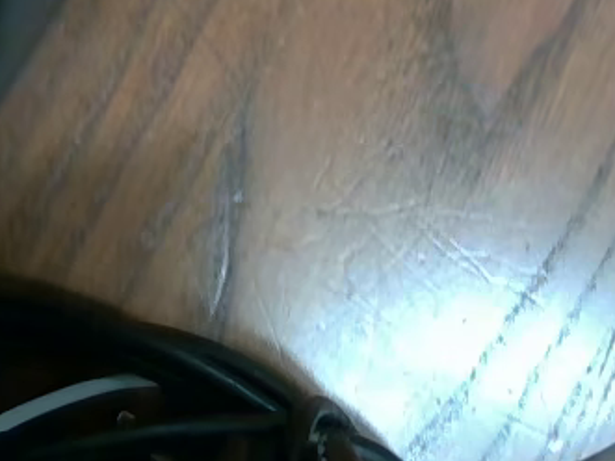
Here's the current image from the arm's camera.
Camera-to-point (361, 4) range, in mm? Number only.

120

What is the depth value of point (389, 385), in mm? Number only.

126

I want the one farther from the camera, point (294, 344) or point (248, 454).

point (294, 344)

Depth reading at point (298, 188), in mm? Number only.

119

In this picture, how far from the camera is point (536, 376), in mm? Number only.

135

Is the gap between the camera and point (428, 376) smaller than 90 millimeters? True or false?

False

